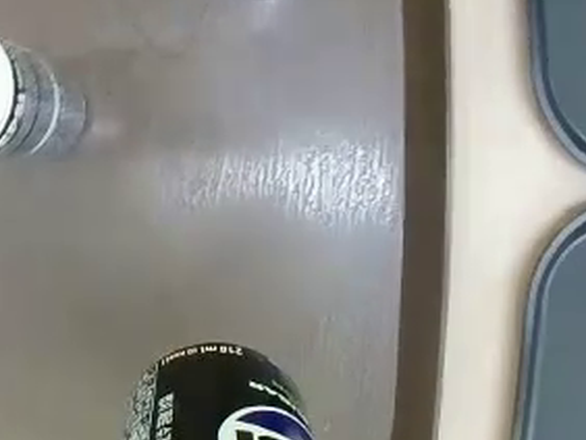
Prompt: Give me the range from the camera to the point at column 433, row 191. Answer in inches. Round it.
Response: Estimated at 15in.

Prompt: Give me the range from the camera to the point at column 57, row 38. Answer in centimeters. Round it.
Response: I'd estimate 36cm.

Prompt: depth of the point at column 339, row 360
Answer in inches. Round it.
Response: About 15in.

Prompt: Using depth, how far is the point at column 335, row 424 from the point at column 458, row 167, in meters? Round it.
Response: It's about 0.15m.

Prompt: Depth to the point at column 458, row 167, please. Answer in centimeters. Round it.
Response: Close to 38cm.

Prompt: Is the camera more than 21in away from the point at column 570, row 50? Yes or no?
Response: No

